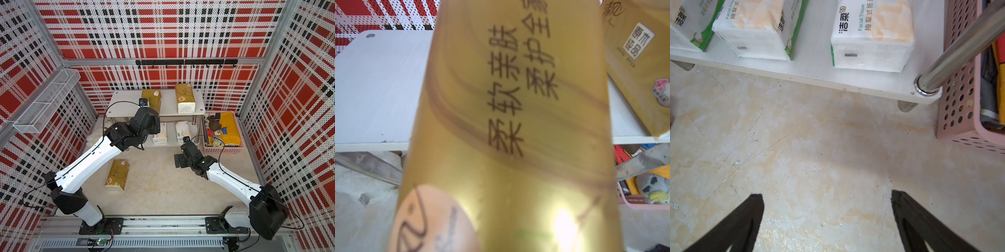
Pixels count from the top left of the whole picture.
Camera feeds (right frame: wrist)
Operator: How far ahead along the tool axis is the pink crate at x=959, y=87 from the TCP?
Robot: Still 13.7 cm.
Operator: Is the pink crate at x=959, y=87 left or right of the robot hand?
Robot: I'm going with right.
